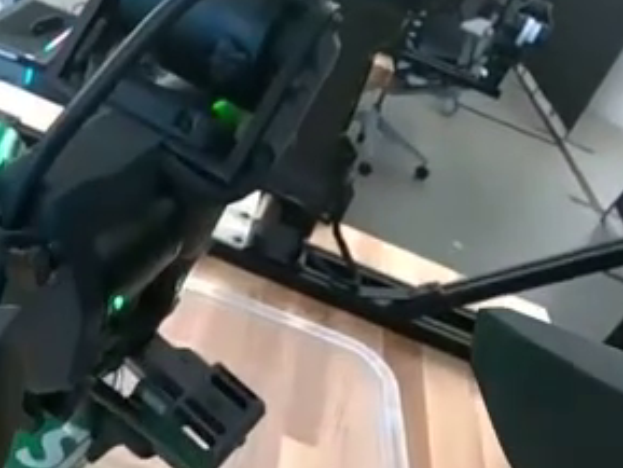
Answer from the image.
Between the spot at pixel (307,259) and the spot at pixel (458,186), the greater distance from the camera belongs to the spot at pixel (458,186).
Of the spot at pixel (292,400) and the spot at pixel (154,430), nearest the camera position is the spot at pixel (154,430).
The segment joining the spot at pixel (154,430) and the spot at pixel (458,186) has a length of 360.8 cm.
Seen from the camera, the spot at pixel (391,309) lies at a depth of 76.3 cm.
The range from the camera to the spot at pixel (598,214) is 428.5 cm.
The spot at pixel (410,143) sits 403.3 cm from the camera.
